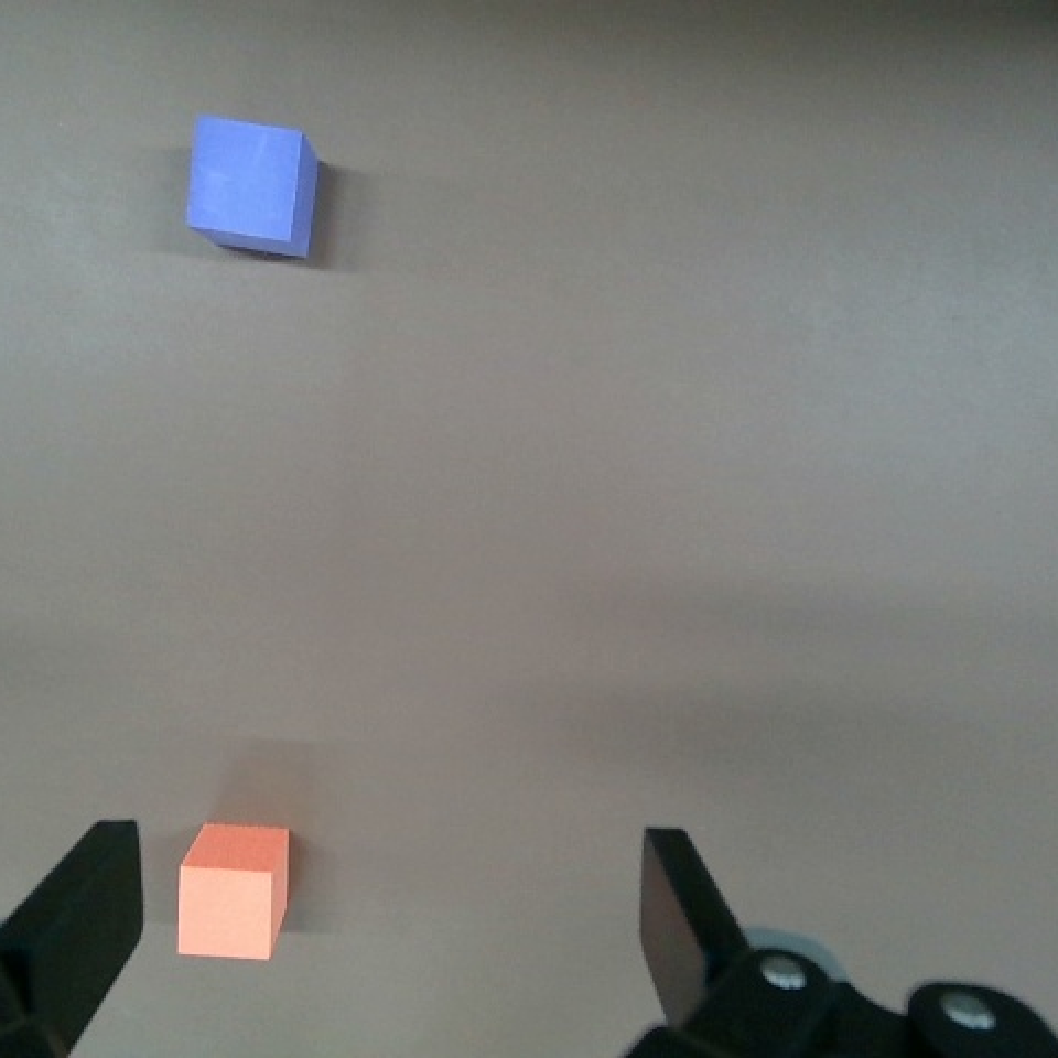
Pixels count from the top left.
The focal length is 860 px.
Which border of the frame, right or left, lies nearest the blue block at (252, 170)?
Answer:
Left.
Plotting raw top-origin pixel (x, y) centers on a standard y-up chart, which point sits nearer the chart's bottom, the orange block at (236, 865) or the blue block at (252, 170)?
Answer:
The blue block.
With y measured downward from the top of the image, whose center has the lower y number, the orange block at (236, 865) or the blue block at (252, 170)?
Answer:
The blue block.
